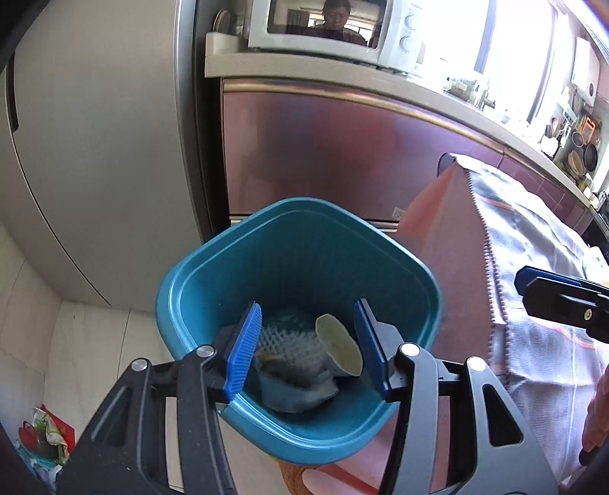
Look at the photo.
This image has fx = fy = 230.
Query: Checking: how far is the teal plastic bin at column 213, row 267 from my camera right now in inches? A rough figure will do. Number only.
Result: 8
Query: Figure out whether pixel column 244, row 199 or the crumpled white paper cup at column 341, row 348 is nearer the camera.
Result: crumpled white paper cup at column 341, row 348
Query: How far is pixel column 252, row 128 from me, looking through this camera in inches? A rough figure will do. Number only.
Result: 16
Query: What distance separates pixel column 281, row 115 from the camera in inches? A rough figure will do. Number only.
Result: 15
Query: the camera and pixel column 139, row 184 less than 10 inches apart?
Result: No.
Query: Checking: how far is pixel column 421, row 106 from my camera right now in inches? A rough figure will do. Number only.
Result: 15
Query: How far off is pixel column 367, row 152 from whoever took this picture in inches? A rough figure will do. Number only.
Result: 18
